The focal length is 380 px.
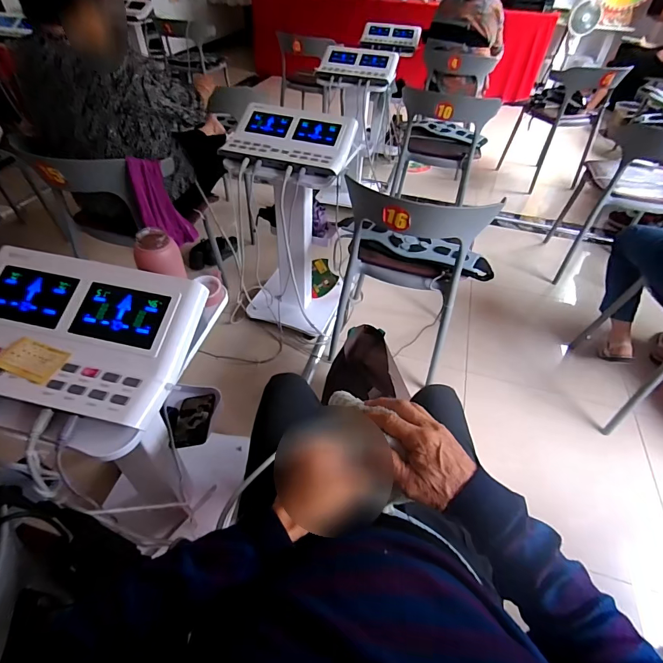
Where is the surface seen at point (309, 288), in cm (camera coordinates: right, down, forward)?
(-9.0, -17.4, 154.0)

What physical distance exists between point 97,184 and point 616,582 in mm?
1913

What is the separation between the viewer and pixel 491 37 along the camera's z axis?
2.233m

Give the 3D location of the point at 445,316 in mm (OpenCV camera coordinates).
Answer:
(359, -48, 1205)

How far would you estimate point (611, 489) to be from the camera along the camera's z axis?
126.8 cm

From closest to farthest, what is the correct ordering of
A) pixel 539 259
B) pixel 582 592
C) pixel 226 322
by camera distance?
pixel 582 592 → pixel 226 322 → pixel 539 259

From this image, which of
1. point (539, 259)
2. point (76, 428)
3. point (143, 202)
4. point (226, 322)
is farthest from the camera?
point (539, 259)

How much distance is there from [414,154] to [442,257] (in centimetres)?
111.3

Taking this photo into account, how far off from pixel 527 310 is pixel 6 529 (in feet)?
6.510

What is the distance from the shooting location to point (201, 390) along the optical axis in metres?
0.939

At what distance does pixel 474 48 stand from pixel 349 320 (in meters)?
1.885

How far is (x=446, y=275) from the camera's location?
1155 mm

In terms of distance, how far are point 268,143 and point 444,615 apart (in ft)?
3.902

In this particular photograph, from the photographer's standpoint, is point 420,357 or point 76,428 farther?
point 420,357

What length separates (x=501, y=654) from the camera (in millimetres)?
273

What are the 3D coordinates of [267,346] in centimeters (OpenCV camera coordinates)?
(-25.7, 5.9, 153.2)

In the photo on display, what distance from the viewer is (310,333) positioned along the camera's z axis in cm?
151.7

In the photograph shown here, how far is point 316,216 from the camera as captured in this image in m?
1.426

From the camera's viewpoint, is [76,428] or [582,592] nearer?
[582,592]

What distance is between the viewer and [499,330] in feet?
5.325

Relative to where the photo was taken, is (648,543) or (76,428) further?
(648,543)

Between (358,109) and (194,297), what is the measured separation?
1.684 m

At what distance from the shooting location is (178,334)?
57.3 centimetres
